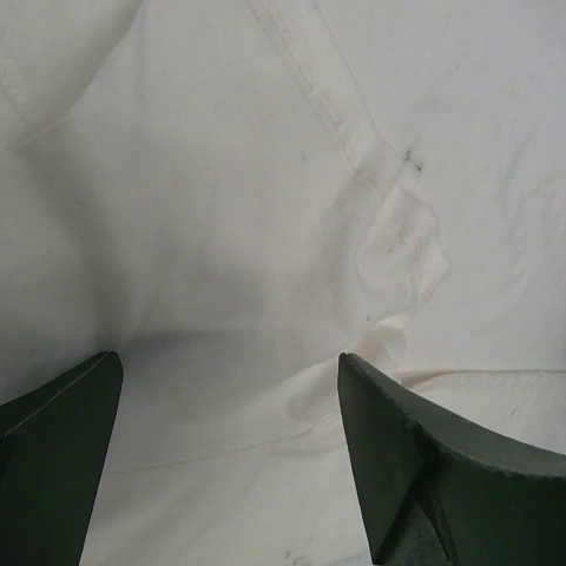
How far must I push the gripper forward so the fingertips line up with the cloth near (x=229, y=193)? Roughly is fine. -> around 5 cm
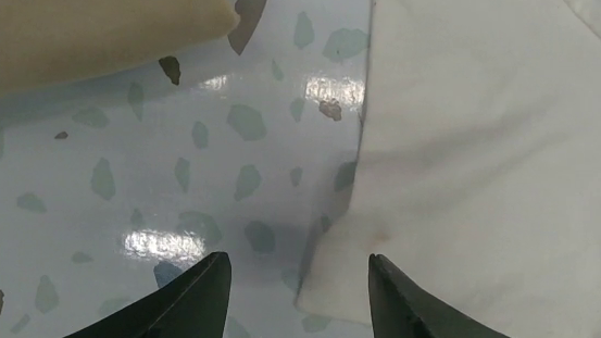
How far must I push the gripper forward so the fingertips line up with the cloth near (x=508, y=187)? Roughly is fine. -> around 5 cm
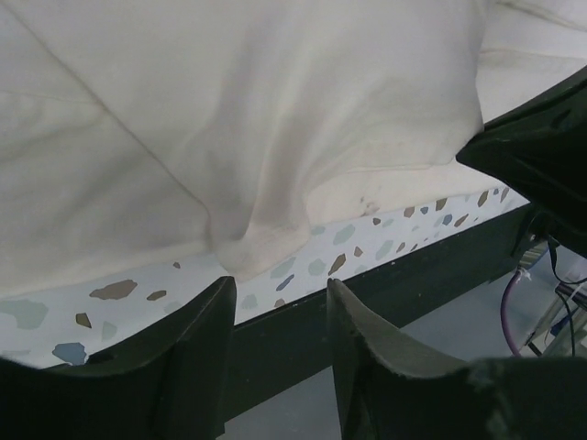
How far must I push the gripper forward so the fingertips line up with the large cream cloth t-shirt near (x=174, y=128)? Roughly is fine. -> around 5 cm
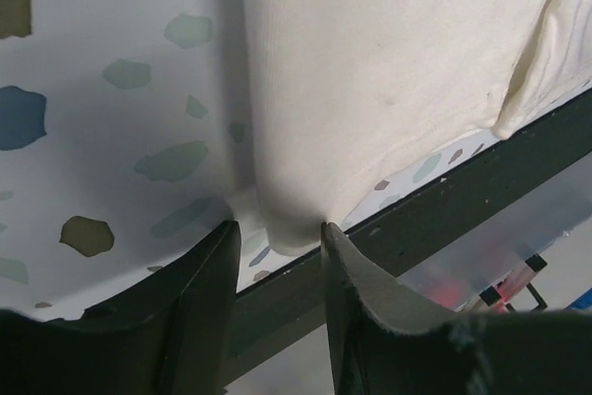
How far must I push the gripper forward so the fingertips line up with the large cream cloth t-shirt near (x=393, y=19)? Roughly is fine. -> around 2 cm
